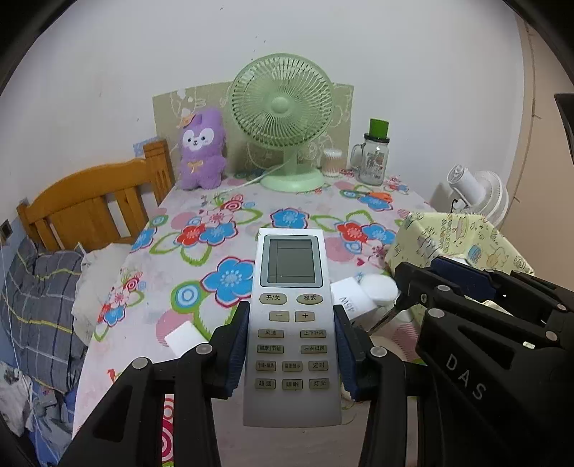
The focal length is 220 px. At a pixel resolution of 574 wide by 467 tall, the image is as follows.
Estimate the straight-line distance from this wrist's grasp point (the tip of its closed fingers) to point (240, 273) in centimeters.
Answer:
19.3

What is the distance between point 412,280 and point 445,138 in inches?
34.43

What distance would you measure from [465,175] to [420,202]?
0.305 m

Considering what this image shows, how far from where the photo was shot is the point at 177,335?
0.666 ft

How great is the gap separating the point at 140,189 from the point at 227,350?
2.416 feet

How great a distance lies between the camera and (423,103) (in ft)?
1.763

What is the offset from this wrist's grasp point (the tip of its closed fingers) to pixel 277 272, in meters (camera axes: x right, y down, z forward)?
(-0.007, -0.023, -0.007)

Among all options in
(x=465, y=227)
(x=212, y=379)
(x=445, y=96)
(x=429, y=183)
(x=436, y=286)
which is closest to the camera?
(x=212, y=379)

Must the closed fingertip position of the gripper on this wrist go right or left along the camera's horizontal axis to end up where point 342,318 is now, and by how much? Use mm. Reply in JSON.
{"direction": "right", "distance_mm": 26}

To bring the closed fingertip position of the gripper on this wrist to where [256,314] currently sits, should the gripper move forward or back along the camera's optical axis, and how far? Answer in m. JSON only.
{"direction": "back", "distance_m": 0.025}

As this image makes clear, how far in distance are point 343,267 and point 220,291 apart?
0.589 ft

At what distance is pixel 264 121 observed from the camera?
1.238ft

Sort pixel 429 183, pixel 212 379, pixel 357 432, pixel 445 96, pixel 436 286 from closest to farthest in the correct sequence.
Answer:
pixel 212 379 < pixel 436 286 < pixel 357 432 < pixel 445 96 < pixel 429 183

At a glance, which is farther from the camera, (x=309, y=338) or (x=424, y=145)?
(x=424, y=145)

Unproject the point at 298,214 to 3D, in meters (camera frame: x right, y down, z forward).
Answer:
(0.017, -0.074, 0.437)

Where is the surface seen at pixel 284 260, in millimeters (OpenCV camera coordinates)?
(-3, 6, 129)

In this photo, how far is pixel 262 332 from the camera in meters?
0.100

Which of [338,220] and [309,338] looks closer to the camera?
[309,338]

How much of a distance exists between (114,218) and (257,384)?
2.811 feet

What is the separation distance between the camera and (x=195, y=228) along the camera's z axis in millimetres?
402

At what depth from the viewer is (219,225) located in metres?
0.407

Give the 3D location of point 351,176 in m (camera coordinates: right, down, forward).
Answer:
(0.184, -0.224, 0.618)

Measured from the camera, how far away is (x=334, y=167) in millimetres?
591

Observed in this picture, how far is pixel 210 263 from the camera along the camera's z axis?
324 mm

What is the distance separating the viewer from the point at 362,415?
16.2cm

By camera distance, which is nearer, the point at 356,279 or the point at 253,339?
the point at 253,339

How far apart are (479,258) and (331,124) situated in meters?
0.537
